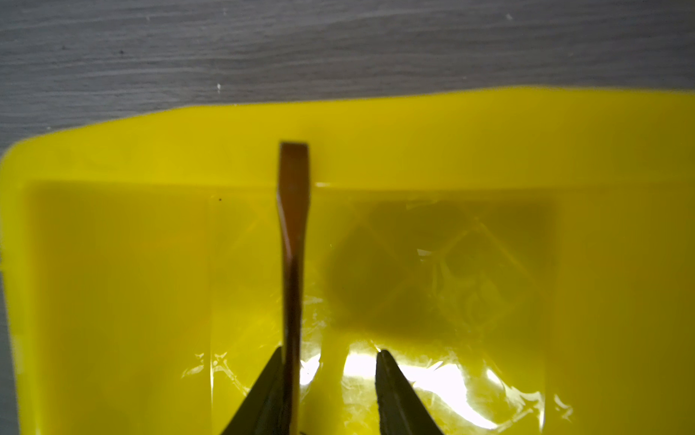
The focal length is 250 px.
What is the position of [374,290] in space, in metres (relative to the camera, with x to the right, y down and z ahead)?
(0.012, 0.032, 0.119)

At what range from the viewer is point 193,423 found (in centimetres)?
12.0

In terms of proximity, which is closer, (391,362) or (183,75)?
(391,362)

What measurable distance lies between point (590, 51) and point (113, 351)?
196 millimetres

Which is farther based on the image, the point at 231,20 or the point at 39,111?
the point at 39,111

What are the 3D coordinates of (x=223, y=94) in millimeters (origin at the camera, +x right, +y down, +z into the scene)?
(-62, -57, 121)

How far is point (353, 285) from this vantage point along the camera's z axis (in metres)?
0.12

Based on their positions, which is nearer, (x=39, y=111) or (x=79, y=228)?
(x=79, y=228)

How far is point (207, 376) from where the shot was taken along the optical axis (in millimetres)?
129

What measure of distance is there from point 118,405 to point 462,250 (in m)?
0.14

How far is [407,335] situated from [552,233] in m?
0.07

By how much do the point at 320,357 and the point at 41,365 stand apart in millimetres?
96

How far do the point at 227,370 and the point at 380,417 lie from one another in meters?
0.09

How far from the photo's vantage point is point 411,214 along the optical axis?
4.48 inches

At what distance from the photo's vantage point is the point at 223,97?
0.398 ft

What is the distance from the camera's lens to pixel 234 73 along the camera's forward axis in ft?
0.39

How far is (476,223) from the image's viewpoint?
0.11 m

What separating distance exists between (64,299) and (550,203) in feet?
0.55

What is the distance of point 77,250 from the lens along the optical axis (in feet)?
0.22

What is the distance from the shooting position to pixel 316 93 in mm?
115

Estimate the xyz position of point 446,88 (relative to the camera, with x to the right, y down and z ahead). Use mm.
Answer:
(41, -50, 106)

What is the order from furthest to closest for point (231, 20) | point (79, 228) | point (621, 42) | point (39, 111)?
1. point (39, 111)
2. point (231, 20)
3. point (621, 42)
4. point (79, 228)

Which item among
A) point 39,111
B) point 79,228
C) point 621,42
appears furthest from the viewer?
point 39,111
